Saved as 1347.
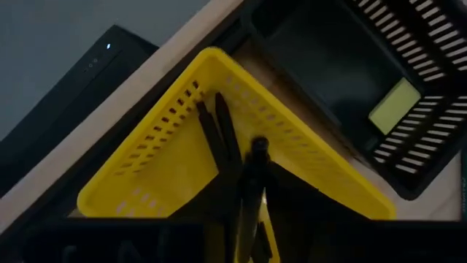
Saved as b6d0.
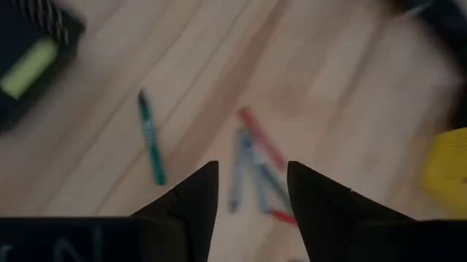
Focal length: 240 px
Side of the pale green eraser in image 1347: right.
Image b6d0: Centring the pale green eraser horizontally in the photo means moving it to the right.
